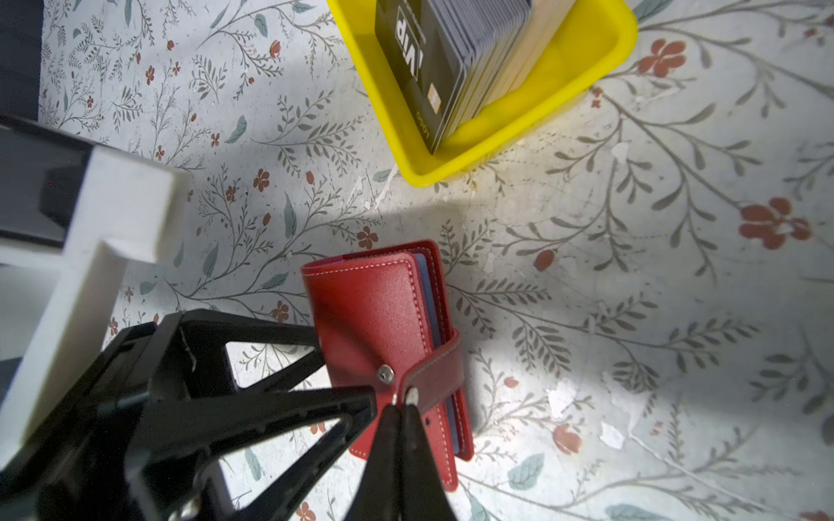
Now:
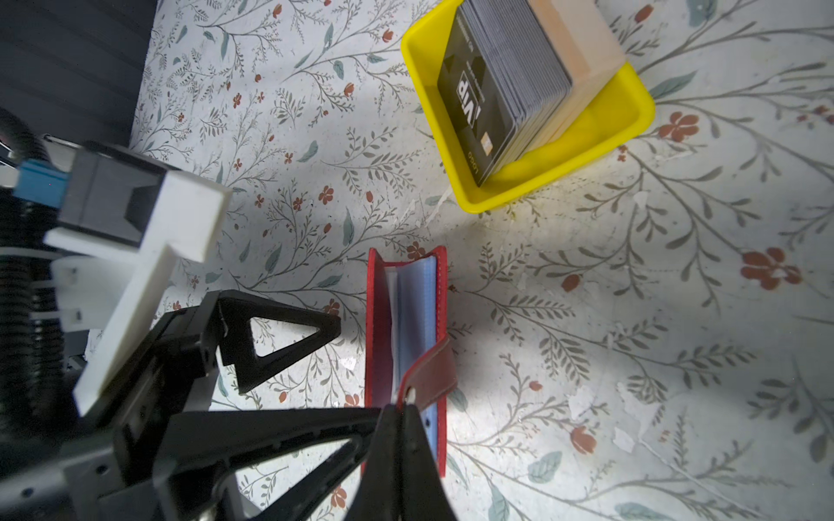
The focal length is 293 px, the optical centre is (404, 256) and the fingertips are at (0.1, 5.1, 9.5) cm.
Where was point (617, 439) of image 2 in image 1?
[605, 435]
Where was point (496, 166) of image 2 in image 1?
[448, 126]
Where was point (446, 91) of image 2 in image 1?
[385, 38]
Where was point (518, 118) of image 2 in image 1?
[467, 58]
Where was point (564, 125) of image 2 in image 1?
[525, 67]
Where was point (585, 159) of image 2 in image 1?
[553, 104]
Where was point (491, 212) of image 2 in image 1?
[449, 184]
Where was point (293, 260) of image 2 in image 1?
[232, 260]
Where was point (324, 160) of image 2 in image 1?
[255, 139]
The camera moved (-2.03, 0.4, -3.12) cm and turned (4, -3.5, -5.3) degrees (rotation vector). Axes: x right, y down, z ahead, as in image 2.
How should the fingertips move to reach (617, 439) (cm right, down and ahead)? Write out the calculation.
In image 1: (605, 435)
Lens distortion: small
With the camera's turn undone = (605, 435) rotated by (-4, 3.5, 5.3) degrees = (623, 494)
Disparity in y = 494 − 439 = 55 px
Pixels from centre = 494 − 256 = 238 px
Depth = (focal length × move down − pixels from centre × move ahead) ÷ disparity = (293 × 0.4 − 238 × (-3.12)) ÷ 55 = (117.2 − (-742.56)) ÷ 55 = 859.76 ÷ 55 = 15.6 cm
Right of the camera ≈ 11.4 cm
Down from the camera ≈ 9.2 cm
Offset = (right, down, depth) − fingertips = (11.4, 9.2, 15.6) − (0.1, 5.1, 9.5) = (11.3, 4.1, 6.1) cm
Between the fingers? no
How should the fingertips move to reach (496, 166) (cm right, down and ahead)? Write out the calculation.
In image 1: (448, 126)
Lens distortion: small
With the camera's turn undone = (448, 126) rotated by (-4, 3.5, 5.3) degrees = (476, 154)
Disparity in x = 476 − 496 = -20 px
Pixels from centre = 476 − 404 = 72 px
Depth = (focal length × move right − pixels from centre × move ahead) ÷ disparity = (293 × (-2.03) − 72 × (-3.12)) ÷ (-20) = (-594.79 − (-224.64)) ÷ (-20) = -370.15 ÷ (-20) = 18.5 cm
Right of the camera ≈ 5.8 cm
Down from the camera ≈ -5.3 cm
Offset = (right, down, depth) − fingertips = (5.8, -5.3, 18.5) − (0.1, 5.1, 9.5) = (5.7, -10.4, 9.0) cm
Between the fingers? no
